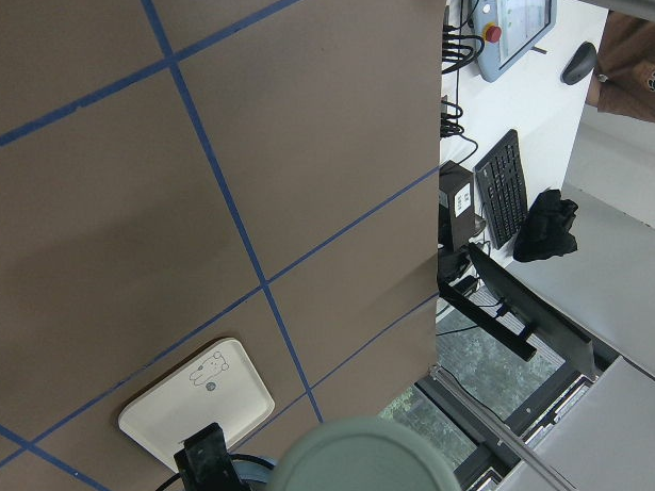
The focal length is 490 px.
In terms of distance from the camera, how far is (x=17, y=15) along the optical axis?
1.343 ft

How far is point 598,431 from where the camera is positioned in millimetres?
1624

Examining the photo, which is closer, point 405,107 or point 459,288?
point 405,107

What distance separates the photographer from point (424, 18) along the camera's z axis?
69.1 centimetres

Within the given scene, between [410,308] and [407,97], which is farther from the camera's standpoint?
[410,308]

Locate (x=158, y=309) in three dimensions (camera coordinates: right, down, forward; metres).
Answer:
(-0.236, 0.089, 0.689)

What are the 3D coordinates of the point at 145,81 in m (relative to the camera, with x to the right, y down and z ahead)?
(-0.186, -0.168, 0.505)

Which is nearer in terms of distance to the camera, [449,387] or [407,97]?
[407,97]

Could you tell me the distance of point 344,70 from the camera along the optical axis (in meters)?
0.657

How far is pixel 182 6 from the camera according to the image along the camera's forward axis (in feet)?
1.595

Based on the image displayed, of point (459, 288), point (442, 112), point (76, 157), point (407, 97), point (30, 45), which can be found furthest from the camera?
point (459, 288)

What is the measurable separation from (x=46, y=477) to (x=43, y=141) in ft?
1.776

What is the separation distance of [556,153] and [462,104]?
1.875ft

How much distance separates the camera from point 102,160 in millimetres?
524

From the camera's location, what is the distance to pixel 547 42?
1090mm

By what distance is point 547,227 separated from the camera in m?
1.571

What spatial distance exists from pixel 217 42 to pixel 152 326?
15.64 inches

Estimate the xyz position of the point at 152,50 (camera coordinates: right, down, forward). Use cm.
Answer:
(-17.4, -19.5, 49.2)

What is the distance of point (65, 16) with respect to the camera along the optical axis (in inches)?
16.95

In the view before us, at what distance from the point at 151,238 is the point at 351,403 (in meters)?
0.828

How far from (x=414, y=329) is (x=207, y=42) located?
921 mm

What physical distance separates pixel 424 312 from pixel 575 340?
1.123ft

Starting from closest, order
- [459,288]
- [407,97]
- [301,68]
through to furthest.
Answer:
[301,68] → [407,97] → [459,288]
